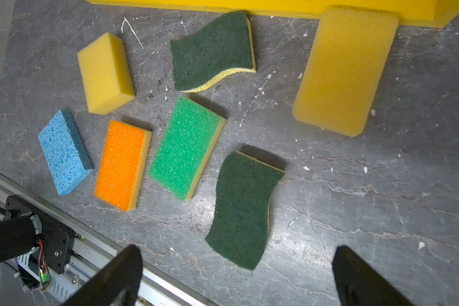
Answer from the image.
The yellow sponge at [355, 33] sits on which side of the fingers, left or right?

right

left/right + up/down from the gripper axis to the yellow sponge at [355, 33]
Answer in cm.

right 11.8 centimetres, then up 7.6 centimetres

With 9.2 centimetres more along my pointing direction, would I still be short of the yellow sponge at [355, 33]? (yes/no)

yes

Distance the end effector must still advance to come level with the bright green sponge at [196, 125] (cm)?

18.6 centimetres

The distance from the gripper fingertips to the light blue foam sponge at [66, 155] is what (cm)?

40.1 centimetres

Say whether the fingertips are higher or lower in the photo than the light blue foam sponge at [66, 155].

lower

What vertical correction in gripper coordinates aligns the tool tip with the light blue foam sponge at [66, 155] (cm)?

down 10.8 centimetres

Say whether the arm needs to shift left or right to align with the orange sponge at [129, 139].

left

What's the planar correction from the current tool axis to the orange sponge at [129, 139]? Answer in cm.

left 15.7 centimetres, then down 6.0 centimetres

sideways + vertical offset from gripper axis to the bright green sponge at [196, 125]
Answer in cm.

left 5.2 centimetres, then down 2.6 centimetres

